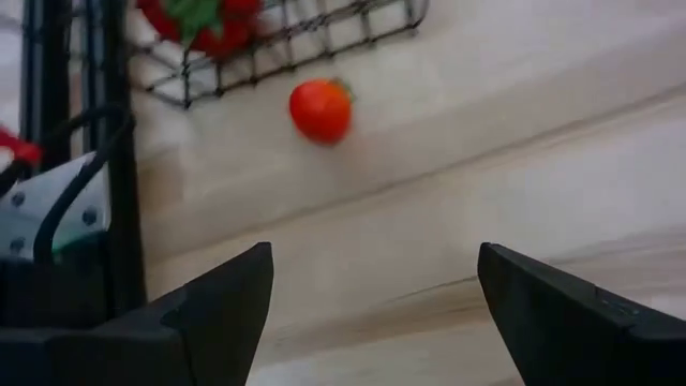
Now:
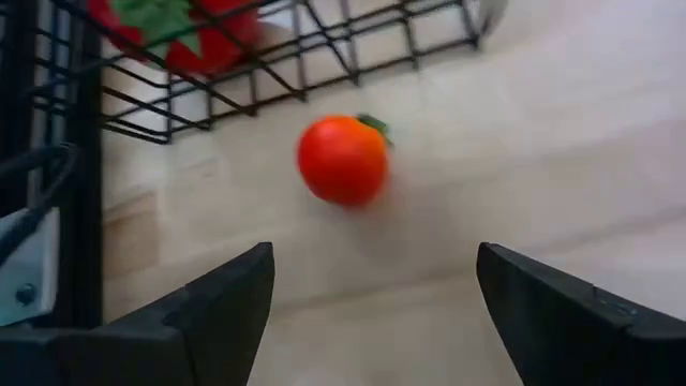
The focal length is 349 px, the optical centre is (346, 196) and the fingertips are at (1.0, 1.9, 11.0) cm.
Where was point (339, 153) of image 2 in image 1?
[318, 106]
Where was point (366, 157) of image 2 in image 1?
[337, 109]
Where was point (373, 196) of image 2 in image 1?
[342, 136]
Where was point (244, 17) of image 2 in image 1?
[253, 12]
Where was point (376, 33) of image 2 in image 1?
[344, 23]
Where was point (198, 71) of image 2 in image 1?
[217, 51]
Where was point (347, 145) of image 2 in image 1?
[324, 100]
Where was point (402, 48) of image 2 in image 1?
[362, 34]
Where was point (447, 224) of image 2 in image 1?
[398, 153]
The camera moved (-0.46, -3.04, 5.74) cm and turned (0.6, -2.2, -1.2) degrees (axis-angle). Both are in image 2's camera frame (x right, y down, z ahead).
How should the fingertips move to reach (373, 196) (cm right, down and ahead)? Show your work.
Match in image 1: (342, 136)
Lens distortion: small
Without the rotation = (342, 136) rotated by (-0.6, 2.2, 1.2) degrees = (357, 140)
Parallax in y = 140 - 196 = -56 px
Pixels from centre = 140 - 196 = -56 px
Depth = (focal length * move down - pixels from centre * move ahead) / parallax = (349 * (-3.04) - (-56) * 5.74) / (-56) = (-1060.96 - (-321.44)) / (-56) = -739.52 / (-56) = 13.2 cm
Right of the camera = (x - centre x) * depth / focal length = (373 - 346) * 13.2 / 349 = 1.0 cm
Down from the camera = (y - centre y) * depth / focal length = (196 - 196) * 13.2 / 349 = 0.0 cm
Offset = (right, down, depth) - fingertips = (1.0, 0.0, 13.2) - (1.0, 1.9, 11.0) = (0.0, -1.9, 2.2) cm
Is that point where the fingertips would close? no
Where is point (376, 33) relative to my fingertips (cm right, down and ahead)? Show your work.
Match in image 1: (344, 23)
Lens distortion: small
Without the rotation = (344, 23) rotated by (-0.6, 2.2, 1.2) degrees = (361, 28)
Parallax in x = 361 - 376 = -15 px
Pixels from centre = 361 - 346 = 15 px
Depth = (focal length * move right - pixels from centre * move ahead) / parallax = (349 * (-0.46) - 15 * 5.74) / (-15) = (-160.54 - 86.1) / (-15) = -246.64 / (-15) = 16.4 cm
Right of the camera = (x - centre x) * depth / focal length = (376 - 346) * 16.4 / 349 = 1.4 cm
Down from the camera = (y - centre y) * depth / focal length = (33 - 196) * 16.4 / 349 = -7.7 cm
Offset = (right, down, depth) - fingertips = (1.4, -7.7, 16.4) - (1.0, 1.9, 11.0) = (0.4, -9.6, 5.4) cm
Is that point where the fingertips would close? no
